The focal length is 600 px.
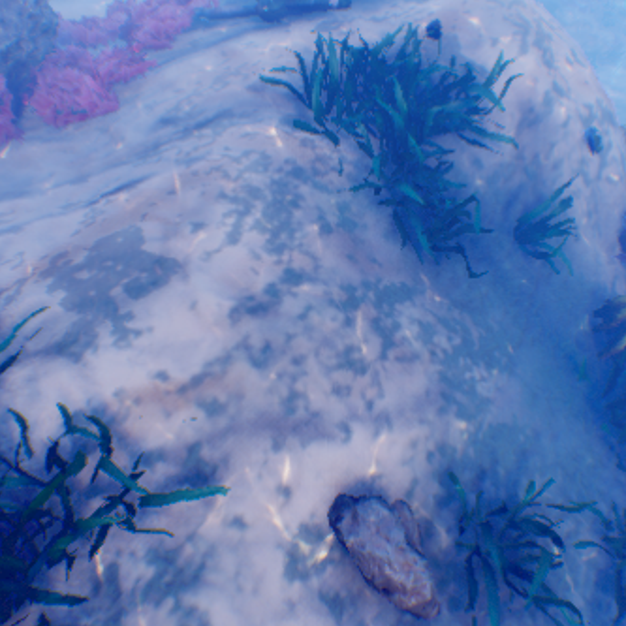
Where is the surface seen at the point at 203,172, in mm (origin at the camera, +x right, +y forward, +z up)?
(-1286, 7134, 1687)

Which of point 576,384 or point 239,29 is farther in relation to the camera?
point 239,29

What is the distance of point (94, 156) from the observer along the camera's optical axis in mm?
8284

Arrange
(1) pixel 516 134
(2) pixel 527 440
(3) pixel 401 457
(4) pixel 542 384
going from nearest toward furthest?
(3) pixel 401 457 → (2) pixel 527 440 → (4) pixel 542 384 → (1) pixel 516 134

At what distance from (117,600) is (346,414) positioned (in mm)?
2482

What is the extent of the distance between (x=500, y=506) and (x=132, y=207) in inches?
200

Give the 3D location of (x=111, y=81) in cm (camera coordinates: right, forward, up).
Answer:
(-315, 942, 365)

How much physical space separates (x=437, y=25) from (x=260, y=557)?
6.92 meters

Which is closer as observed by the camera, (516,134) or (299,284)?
(299,284)

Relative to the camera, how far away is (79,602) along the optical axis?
4496 millimetres

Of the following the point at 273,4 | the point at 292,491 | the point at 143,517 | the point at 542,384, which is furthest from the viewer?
the point at 273,4

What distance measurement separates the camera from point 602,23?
2185cm

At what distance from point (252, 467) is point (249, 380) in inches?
30.5

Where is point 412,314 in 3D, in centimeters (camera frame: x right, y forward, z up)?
(116, 694, -1)

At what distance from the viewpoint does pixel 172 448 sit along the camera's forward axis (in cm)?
539

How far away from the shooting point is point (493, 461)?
667 cm

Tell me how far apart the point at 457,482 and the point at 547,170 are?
4987 millimetres

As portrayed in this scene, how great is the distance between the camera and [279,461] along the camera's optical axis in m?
5.57

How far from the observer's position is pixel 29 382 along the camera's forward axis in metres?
5.67

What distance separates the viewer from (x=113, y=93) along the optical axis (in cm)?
913

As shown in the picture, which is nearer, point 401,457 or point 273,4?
point 401,457

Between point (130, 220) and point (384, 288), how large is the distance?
9.61 feet

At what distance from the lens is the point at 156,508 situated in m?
5.20
